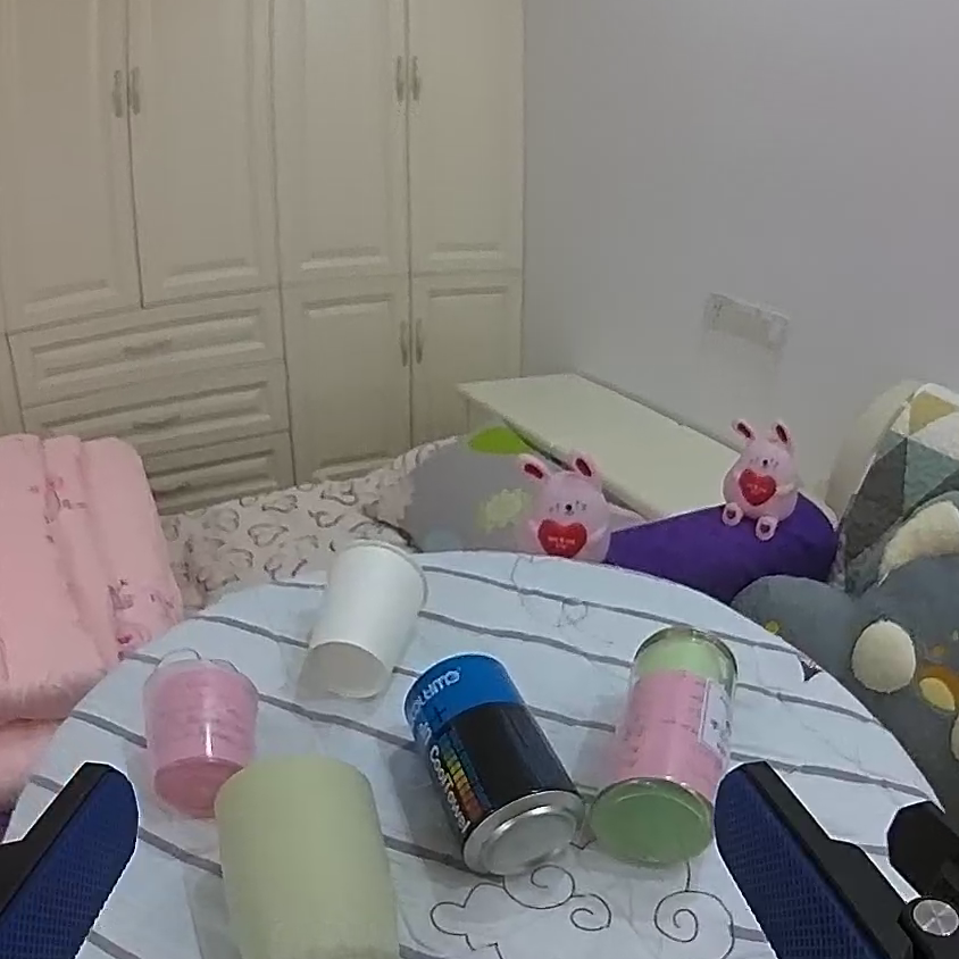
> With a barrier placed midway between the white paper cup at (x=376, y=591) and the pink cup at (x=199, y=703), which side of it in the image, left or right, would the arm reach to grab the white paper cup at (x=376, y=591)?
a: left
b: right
b
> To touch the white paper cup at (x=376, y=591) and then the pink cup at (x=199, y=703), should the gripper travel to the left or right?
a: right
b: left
b
